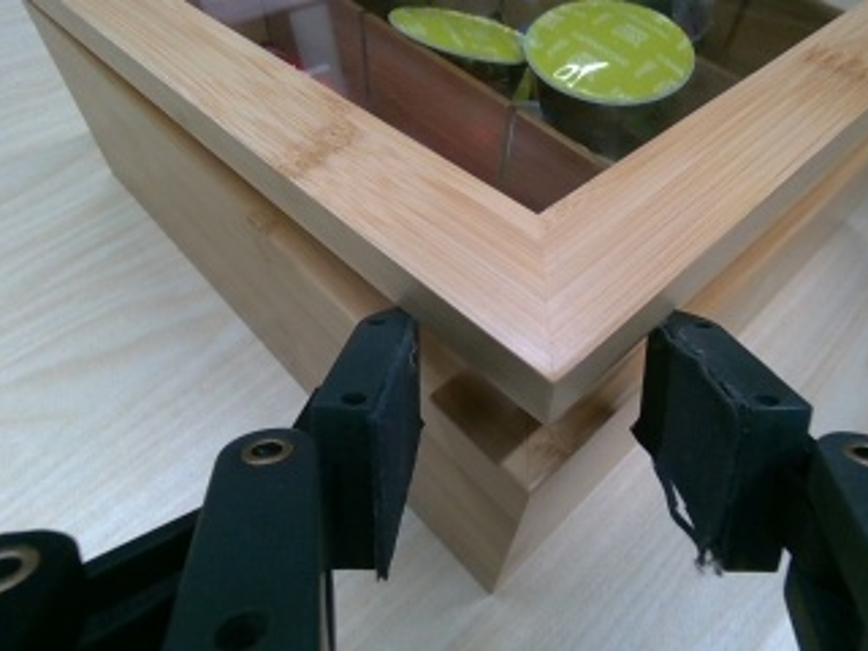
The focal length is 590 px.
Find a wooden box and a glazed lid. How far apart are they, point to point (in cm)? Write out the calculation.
Wooden box: pixel (332, 223), depth ≈ 9.6 cm
Glazed lid: pixel (606, 47), depth ≈ 18.3 cm
Offset in the image plane ≈ 9.4 cm
Depth offset = 18.3 − 9.6 = 8.7 cm
Total distance = √(offset in the image plane² + depth offset²) = √(9.4² + 8.7²) = 12.8 cm
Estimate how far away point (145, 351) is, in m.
0.20
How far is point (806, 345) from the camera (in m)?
0.22
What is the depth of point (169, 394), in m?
0.19
